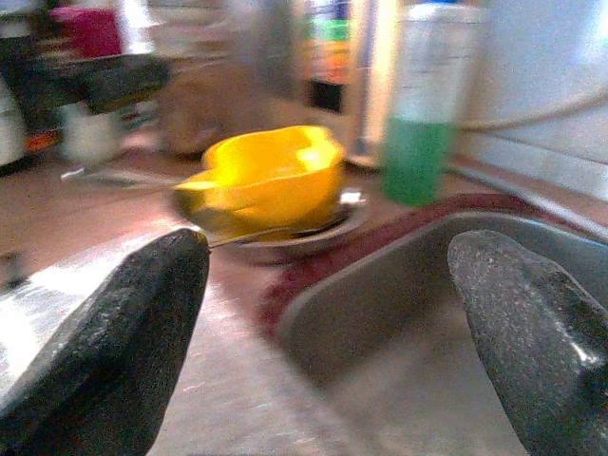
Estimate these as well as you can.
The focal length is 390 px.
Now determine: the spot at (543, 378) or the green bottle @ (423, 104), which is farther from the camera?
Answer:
I'd go with the green bottle @ (423, 104).
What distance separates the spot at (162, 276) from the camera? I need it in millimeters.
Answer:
Looks like 73 millimeters.
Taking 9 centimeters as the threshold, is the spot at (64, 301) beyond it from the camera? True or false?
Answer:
true
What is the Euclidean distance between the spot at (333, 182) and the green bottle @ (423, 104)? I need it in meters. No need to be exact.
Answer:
Somewhere around 0.11 meters.
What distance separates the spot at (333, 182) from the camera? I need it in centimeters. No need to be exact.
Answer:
30 centimeters, roughly.
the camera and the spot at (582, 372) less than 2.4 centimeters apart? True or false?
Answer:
false
